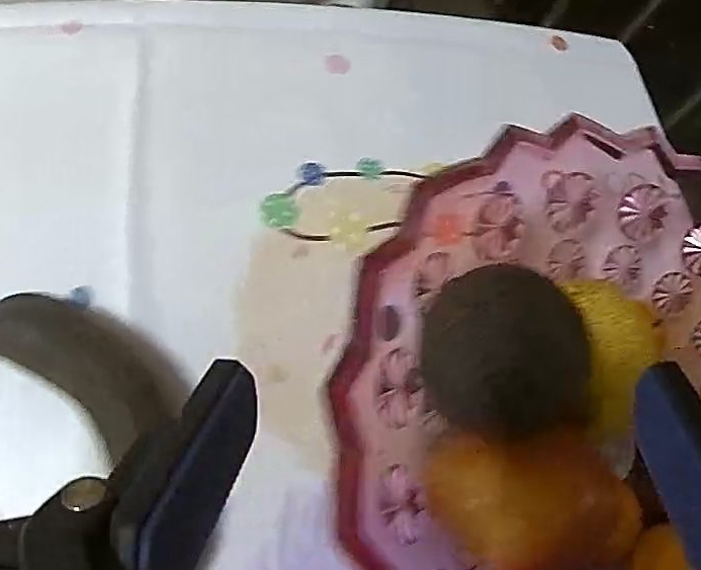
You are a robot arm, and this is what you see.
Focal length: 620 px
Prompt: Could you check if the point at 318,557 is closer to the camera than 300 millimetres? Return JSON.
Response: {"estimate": true}

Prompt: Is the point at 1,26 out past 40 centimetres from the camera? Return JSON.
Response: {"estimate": false}

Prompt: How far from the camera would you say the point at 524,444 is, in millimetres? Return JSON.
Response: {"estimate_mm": 193}

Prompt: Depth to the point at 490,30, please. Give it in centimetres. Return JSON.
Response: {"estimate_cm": 35.7}

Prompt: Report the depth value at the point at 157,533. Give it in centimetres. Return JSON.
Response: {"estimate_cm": 7.6}

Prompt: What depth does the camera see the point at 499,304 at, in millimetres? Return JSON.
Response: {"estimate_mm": 173}

